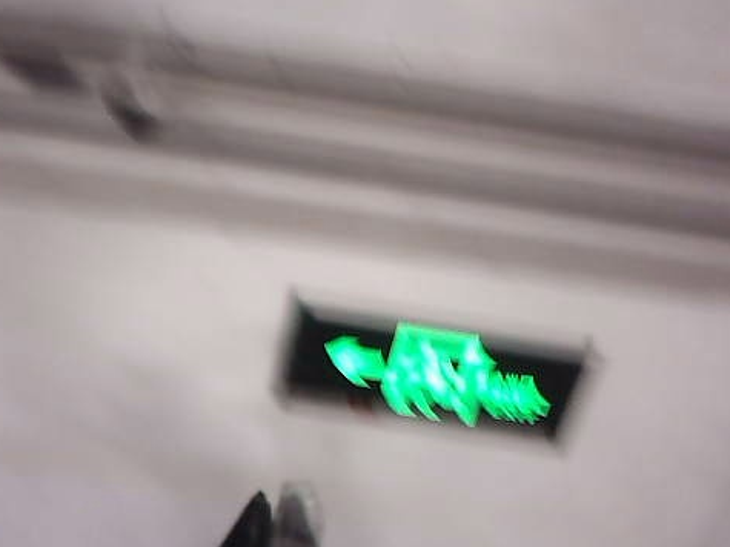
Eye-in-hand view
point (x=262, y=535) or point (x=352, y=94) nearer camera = Point (x=262, y=535)
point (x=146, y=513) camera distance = 101.1 cm
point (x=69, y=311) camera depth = 84.8 cm
